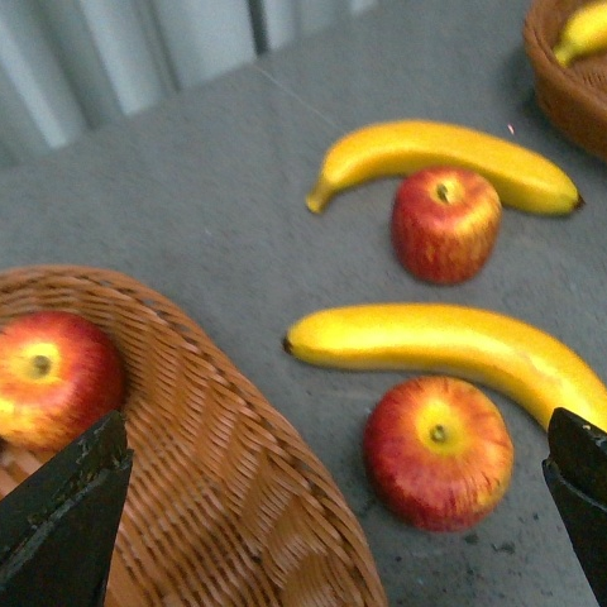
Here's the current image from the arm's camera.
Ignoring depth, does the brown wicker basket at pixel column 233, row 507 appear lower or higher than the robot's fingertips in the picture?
Lower.
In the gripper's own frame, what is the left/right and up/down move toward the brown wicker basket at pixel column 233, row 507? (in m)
Left by 0.033 metres, then down by 0.145 metres.
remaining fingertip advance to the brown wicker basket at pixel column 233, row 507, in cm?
9.4 centimetres.
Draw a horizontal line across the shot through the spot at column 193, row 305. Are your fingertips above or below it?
Below.
